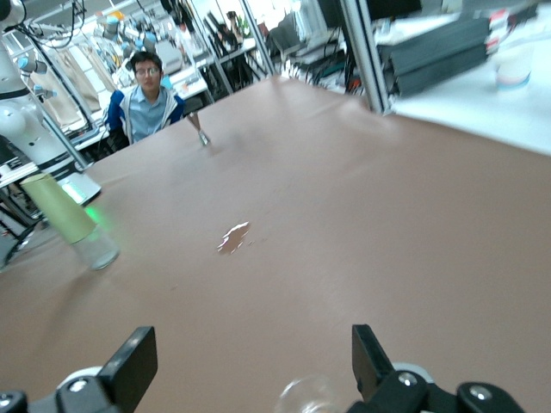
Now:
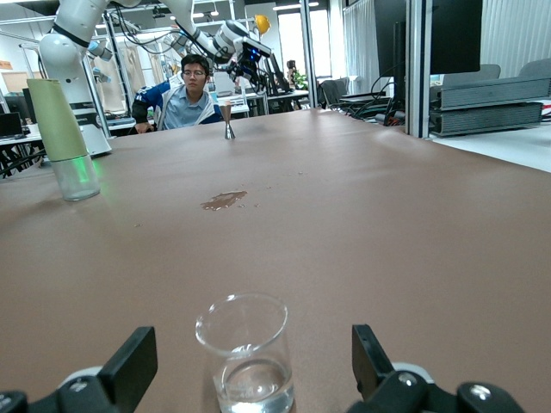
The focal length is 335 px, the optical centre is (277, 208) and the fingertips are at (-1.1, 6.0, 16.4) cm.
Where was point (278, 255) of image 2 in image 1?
[300, 296]
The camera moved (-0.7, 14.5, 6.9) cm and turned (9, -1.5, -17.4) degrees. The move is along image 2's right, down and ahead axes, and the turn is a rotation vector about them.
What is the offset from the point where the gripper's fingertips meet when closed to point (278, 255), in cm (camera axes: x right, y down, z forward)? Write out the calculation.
Match in image 1: (300, 296)
Lens distortion: small
Corrected for the turn = (300, 296) rotated by (-9, 1.5, 17.4) degrees = (273, 359)
Shift in y = 359 - 255 = 104 px
Pixels from centre = 359 - 208 = 151 px
Depth = (focal length · move down - pixels from centre · move ahead) / shift = (335 · 14.5 - 151 · 6.9) / 104 = (4857.5 - 1041.9) / 104 = 3815.6 / 104 = 36.7 cm
Right of the camera = (x - centre x) · depth / focal length = (278 - 277) · 36.7 / 335 = 0.1 cm
Down from the camera = (y - centre y) · depth / focal length = (255 - 208) · 36.7 / 335 = 5.1 cm
From the fingertips = (right, down, depth) - fingertips = (0.1, 5.1, 36.7) - (-1.1, 6.0, 16.4) = (1.2, -0.9, 20.3) cm
Between the fingers? no
